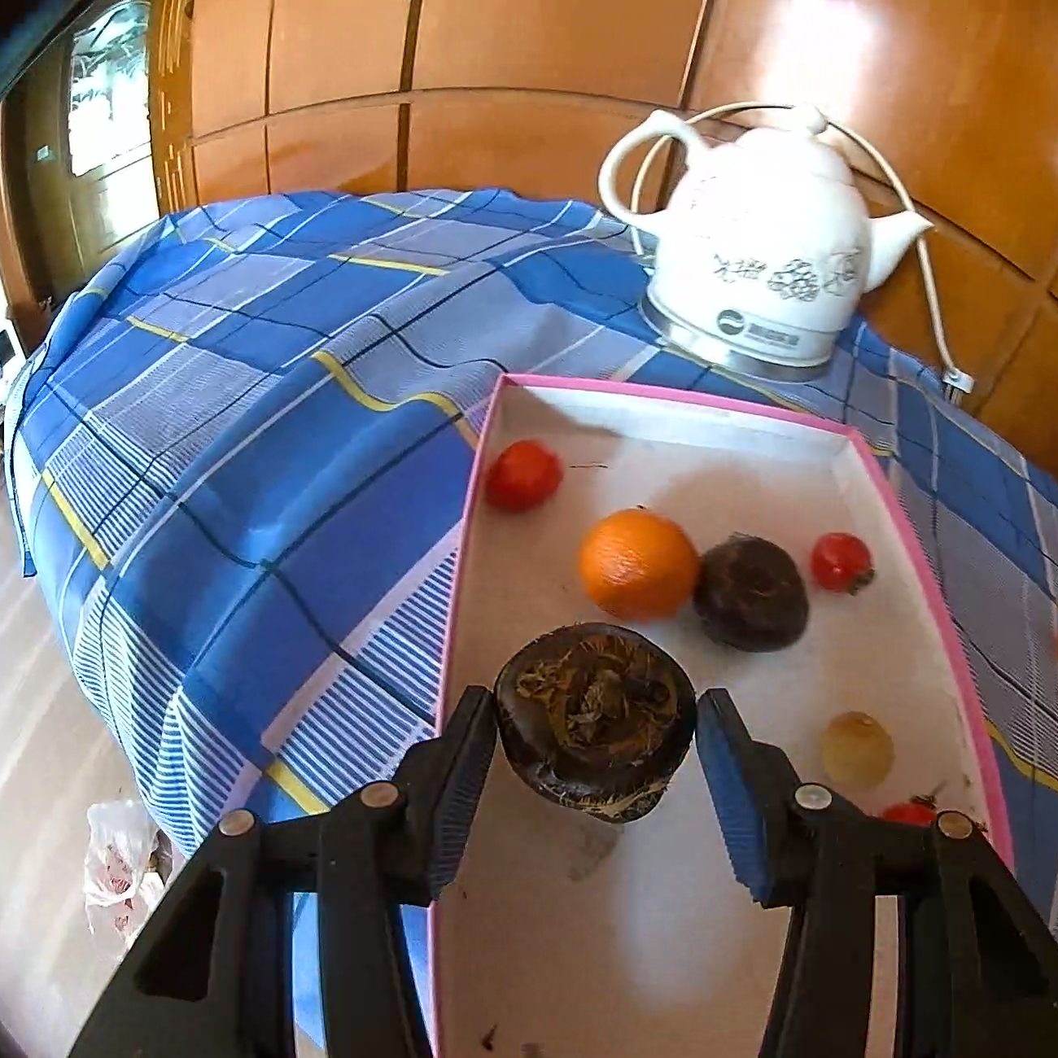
### Can you measure the pale fruit at (857,748) to the pink-rimmed box at (883,654), in cm? Roughly is fine. Write numbers in words.
Seven centimetres

### Give the depth of the small red fruits relative to the camera. Use cm. Roughly is fine. Write numbers in words.
Nineteen centimetres

### Which is the closer of the two, the pale fruit or the kettle?
The pale fruit

